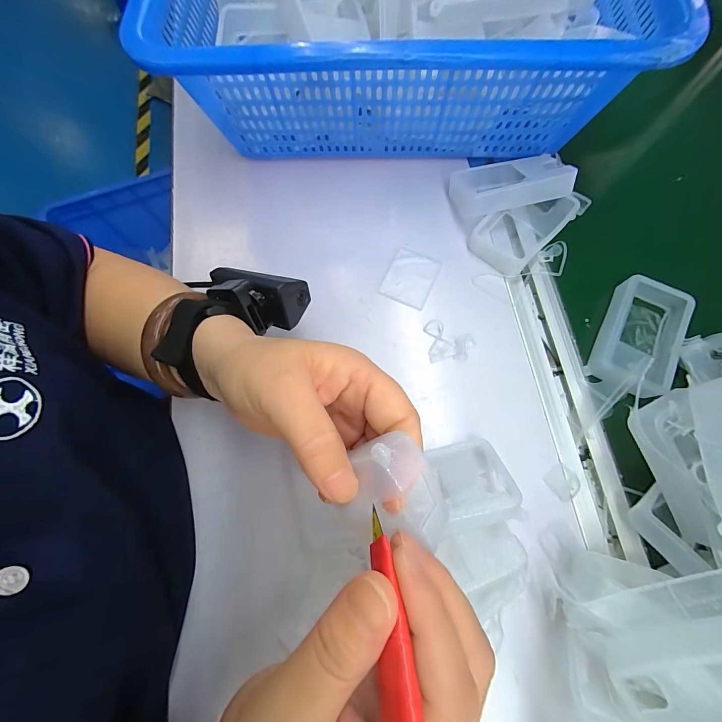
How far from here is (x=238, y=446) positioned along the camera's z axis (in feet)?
0.88

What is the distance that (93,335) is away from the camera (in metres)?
0.23

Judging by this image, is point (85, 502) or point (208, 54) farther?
point (208, 54)

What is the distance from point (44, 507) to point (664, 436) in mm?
334

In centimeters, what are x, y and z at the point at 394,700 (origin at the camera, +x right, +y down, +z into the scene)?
(0.9, 9.2, 8.9)

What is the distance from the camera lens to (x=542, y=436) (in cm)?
25.5

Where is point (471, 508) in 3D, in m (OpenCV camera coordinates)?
(0.068, 0.091, 0.204)

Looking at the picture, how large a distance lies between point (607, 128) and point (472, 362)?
0.84 m

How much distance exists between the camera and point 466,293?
0.29 meters

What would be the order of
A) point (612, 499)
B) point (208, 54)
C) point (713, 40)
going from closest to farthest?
point (208, 54) < point (612, 499) < point (713, 40)

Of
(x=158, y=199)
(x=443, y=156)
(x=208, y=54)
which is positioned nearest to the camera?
(x=208, y=54)

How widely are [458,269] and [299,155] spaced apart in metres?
0.19

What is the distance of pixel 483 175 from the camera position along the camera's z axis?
0.30 m

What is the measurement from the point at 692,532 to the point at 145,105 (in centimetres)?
215.7

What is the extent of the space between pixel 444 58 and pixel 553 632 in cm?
37.2

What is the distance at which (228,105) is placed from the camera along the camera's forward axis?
0.27 m

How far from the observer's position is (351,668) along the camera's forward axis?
9.5 centimetres

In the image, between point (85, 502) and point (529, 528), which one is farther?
point (529, 528)

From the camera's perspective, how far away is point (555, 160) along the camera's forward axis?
296mm

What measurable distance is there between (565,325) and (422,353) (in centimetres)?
12.7

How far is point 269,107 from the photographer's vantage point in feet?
0.87

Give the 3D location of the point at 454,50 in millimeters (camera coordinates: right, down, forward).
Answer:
(58, -193, 206)

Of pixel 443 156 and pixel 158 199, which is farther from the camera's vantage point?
pixel 158 199
